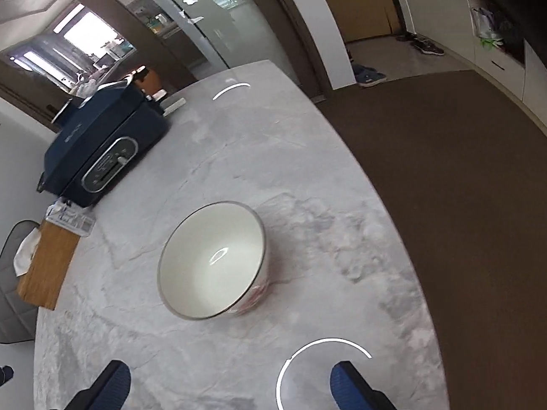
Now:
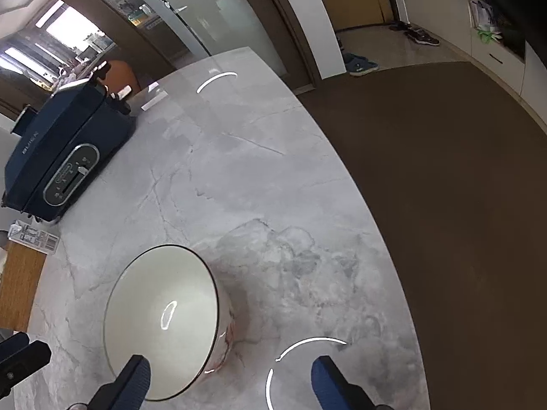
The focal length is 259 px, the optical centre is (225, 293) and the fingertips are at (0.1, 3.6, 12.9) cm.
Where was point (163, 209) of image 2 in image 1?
[203, 190]
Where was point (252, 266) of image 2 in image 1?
[282, 226]
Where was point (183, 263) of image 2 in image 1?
[235, 217]
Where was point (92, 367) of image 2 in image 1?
[129, 326]
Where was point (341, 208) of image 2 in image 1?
[350, 183]
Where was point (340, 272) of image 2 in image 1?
[351, 227]
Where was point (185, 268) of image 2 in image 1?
[235, 220]
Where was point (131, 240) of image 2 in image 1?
[173, 216]
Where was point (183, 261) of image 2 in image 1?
[235, 216]
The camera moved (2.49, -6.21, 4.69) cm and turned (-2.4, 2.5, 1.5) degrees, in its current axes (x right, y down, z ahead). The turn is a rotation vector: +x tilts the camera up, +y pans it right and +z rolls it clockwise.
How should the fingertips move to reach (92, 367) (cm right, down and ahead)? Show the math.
Same point in image 1: (129, 326)
Lens distortion: too large to triangulate
Depth by eye ~ 30.8 cm
Right of the camera ~ -18.2 cm
Down from the camera ~ 10.1 cm
From the fingertips = (right, down, depth) - fingertips = (-18.2, 10.1, 30.8) - (0.1, 3.6, 12.9) = (-18.3, 6.5, 17.9) cm
Between the fingers? no
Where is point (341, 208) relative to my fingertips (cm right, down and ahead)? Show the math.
Same point in image 1: (350, 183)
Lens distortion: too large to triangulate
Depth by eye ~ 19.7 cm
Right of the camera ~ 9.8 cm
Down from the camera ~ -7.2 cm
From the fingertips = (right, down, depth) - fingertips = (9.8, -7.2, 19.7) - (0.1, 3.6, 12.9) = (9.7, -10.8, 6.8) cm
Between the fingers? no
